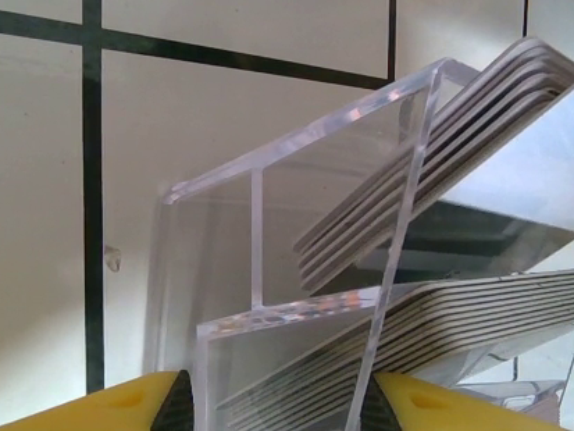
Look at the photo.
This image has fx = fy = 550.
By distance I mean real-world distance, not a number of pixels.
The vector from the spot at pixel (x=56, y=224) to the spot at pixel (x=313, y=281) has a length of 51 millimetres.
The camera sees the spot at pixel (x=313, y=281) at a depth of 109 millimetres.
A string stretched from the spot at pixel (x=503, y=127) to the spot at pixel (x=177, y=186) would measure 68 millimetres.
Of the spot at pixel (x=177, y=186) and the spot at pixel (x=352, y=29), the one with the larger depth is the spot at pixel (x=352, y=29).
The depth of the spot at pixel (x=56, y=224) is 103 millimetres.
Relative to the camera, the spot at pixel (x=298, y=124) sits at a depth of 147 millimetres.
